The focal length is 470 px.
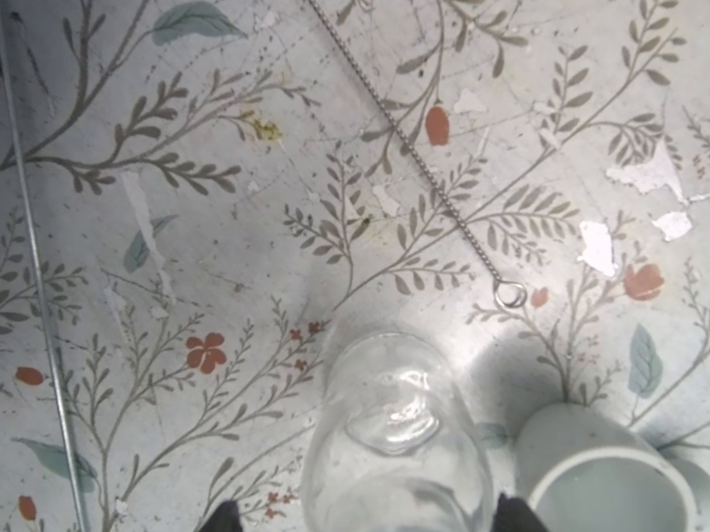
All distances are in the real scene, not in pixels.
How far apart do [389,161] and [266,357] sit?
73 mm

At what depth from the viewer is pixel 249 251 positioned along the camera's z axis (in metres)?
0.15

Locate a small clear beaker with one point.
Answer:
[394,521]

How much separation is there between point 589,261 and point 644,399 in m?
0.05

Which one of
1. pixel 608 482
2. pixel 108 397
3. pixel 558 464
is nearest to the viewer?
pixel 558 464

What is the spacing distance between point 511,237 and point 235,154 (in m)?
0.09

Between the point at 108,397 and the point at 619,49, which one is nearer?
the point at 619,49

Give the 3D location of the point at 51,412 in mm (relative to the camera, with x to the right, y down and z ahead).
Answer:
(-106, 48, 170)

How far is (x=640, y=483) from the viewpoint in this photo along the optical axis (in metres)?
0.14

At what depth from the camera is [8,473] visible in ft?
0.58

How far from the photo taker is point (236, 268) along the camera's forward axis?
0.511 ft

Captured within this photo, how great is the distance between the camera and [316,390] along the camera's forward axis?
16.3 centimetres

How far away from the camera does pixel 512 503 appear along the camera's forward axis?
9.1cm

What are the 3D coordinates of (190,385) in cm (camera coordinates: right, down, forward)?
(-5.6, 3.8, 16.5)

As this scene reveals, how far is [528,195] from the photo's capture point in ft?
0.48

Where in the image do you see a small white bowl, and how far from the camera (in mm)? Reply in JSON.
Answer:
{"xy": [606, 513], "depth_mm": 143}

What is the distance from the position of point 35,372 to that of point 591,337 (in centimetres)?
18.8

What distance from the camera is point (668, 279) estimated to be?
148mm
